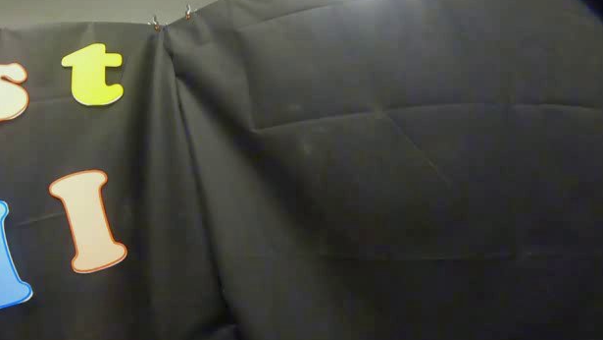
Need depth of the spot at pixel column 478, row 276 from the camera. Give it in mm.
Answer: Approx. 531 mm
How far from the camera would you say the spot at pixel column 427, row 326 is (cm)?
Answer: Approx. 55.5 cm
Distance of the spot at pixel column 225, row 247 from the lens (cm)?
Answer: Approx. 72.9 cm
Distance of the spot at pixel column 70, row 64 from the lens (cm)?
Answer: Approx. 68.9 cm
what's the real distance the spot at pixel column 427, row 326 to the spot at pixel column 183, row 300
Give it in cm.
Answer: Approx. 63.5 cm
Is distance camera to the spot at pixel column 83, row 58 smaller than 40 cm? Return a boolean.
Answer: False
